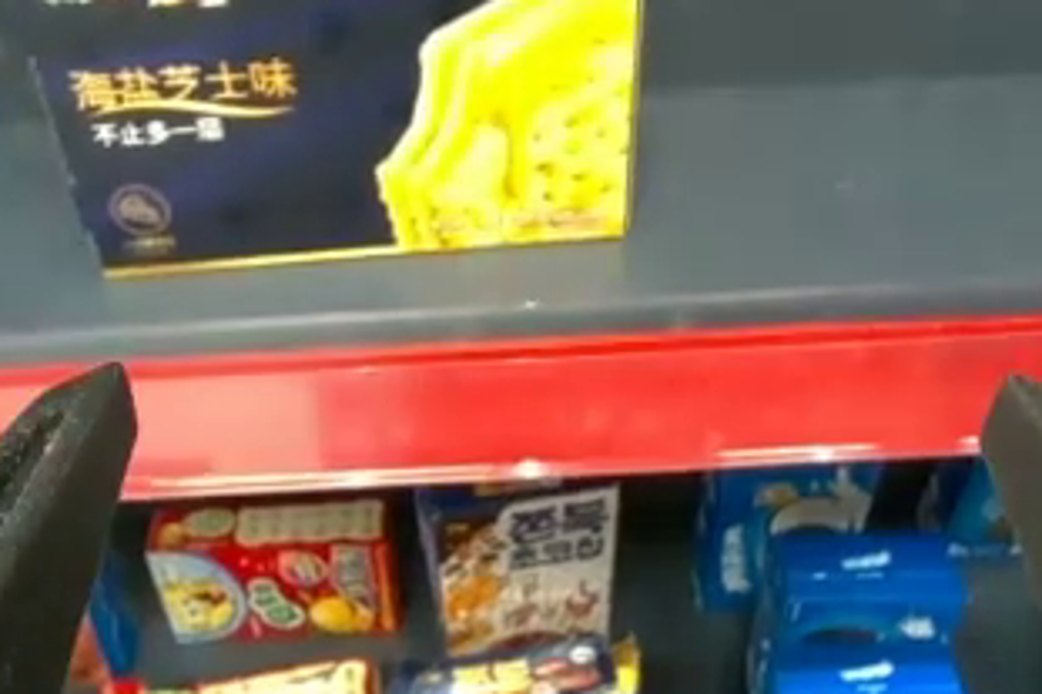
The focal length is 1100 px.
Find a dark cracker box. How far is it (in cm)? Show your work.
Location: (356, 55)
Edges: (31, 63), (638, 63)
Apparent size = 638 - 31 = 607 px
Physical size ≈ 15.5 cm
Distance from the camera = focal length * physical size / apparent size = 1100 * 15.5 / 607 = 28.1 cm
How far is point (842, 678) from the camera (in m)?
0.539
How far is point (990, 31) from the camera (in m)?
0.369
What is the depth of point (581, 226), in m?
0.304
